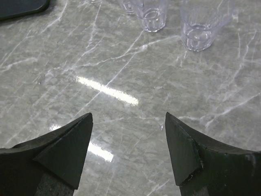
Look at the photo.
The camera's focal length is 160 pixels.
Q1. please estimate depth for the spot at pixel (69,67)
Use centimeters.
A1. It's 40.5 centimeters away.

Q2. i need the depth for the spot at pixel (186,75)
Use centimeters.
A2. It's 34.1 centimeters away.

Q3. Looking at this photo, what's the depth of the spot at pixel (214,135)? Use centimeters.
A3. Roughly 30.6 centimeters.

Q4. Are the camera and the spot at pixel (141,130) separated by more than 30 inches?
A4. No

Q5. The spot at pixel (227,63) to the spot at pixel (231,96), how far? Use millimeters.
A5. My estimate is 71 millimeters.

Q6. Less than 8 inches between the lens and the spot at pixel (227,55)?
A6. No

